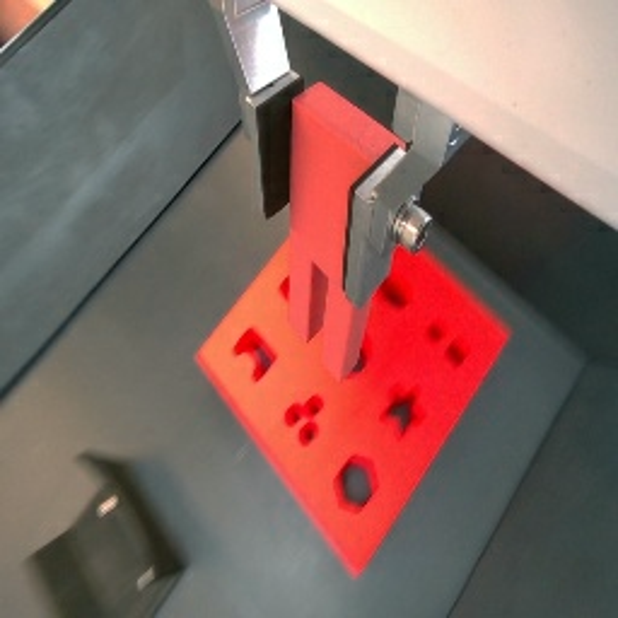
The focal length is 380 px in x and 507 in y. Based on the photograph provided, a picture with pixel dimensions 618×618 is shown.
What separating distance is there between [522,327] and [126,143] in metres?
0.517

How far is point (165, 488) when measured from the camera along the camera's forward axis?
16.53 inches

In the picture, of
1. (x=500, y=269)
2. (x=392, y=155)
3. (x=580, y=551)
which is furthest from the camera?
(x=500, y=269)

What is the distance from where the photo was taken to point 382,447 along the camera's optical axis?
357mm

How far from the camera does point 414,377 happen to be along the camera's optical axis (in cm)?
37.3

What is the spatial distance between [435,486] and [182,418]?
0.287 metres

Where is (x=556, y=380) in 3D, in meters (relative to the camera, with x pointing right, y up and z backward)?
(0.275, -0.058, -0.404)

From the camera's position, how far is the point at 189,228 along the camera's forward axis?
0.512 meters

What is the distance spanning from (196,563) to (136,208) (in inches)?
13.47

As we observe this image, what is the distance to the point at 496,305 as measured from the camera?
17.10 inches

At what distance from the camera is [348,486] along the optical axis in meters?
0.390

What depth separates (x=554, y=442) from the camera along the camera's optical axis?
37.8 cm

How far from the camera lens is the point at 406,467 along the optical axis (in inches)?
13.78

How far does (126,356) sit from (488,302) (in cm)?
44.1

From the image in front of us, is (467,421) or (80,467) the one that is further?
(80,467)

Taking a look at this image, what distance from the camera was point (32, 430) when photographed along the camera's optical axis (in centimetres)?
45.6

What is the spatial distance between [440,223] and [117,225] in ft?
1.372

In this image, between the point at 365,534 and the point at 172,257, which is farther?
the point at 172,257

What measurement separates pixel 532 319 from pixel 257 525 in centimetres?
35.1

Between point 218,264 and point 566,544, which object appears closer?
point 566,544

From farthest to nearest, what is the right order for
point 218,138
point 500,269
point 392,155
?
point 218,138 → point 500,269 → point 392,155

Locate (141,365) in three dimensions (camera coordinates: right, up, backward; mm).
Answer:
(-199, -53, -465)

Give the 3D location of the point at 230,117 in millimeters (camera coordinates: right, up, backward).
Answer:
(-104, 209, -544)
